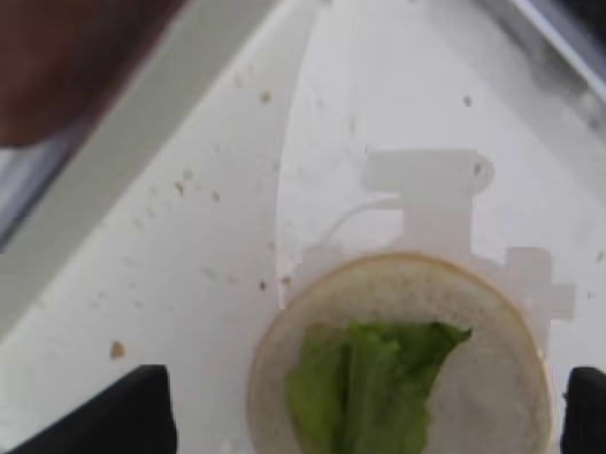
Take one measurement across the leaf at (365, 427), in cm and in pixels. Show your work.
Physical size ≈ 4.5 cm
Edges: (288, 402), (424, 447)
Apparent size = sqrt((424 - 288)^2 + (447 - 402)^2) = 143 px
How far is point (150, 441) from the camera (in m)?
0.11
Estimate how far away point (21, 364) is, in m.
0.20
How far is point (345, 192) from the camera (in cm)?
17.8
